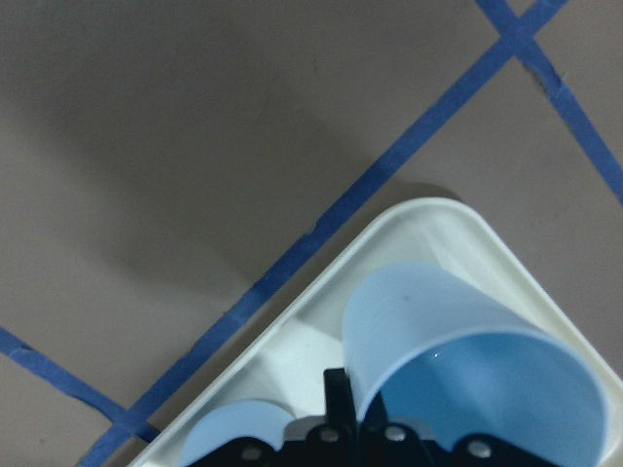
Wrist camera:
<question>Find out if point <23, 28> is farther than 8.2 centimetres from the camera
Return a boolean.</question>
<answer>True</answer>
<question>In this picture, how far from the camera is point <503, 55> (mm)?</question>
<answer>190 millimetres.</answer>
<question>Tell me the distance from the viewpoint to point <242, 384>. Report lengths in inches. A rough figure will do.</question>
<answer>8 inches.</answer>
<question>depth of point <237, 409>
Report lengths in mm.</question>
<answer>198 millimetres.</answer>
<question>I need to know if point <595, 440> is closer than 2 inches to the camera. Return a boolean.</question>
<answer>False</answer>
